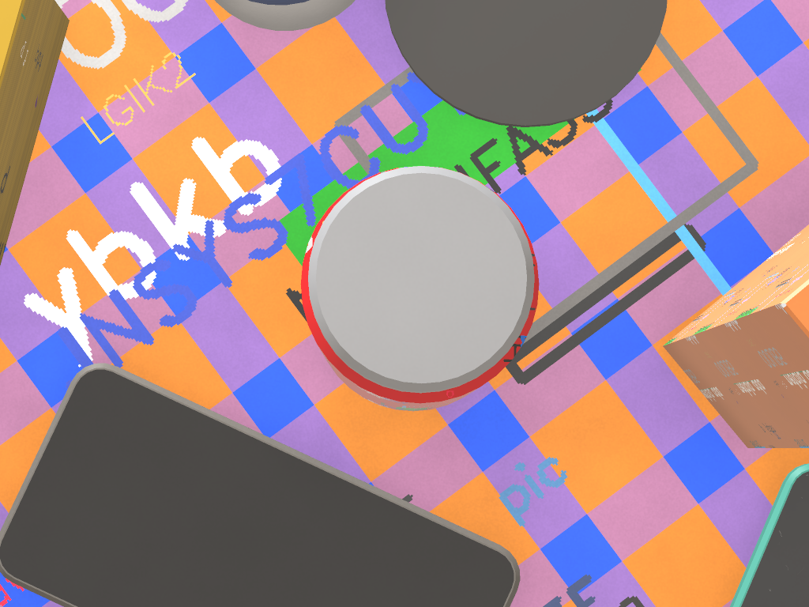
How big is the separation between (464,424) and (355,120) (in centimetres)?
10.1

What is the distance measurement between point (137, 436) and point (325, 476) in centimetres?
5.9

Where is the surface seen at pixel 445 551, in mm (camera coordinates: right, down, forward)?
(12, 76, 660)

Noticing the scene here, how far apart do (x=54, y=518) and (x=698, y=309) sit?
0.685 ft

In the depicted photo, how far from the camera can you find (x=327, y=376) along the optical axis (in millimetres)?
671

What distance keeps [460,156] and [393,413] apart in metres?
0.083

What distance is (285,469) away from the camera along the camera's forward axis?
0.661 m

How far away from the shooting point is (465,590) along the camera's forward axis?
2.163 ft

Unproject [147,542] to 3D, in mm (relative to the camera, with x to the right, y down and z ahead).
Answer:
(-78, 73, 659)

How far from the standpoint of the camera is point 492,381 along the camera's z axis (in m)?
0.672

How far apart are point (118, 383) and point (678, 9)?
210mm

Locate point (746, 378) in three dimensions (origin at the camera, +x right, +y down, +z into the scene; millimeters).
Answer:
(92, 20, 581)

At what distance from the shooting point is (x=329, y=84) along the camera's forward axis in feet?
2.223

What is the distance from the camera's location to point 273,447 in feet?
2.170

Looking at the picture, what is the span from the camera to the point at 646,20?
676 mm

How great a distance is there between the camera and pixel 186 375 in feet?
2.201

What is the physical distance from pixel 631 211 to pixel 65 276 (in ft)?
0.583

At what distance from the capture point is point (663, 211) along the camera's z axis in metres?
0.676
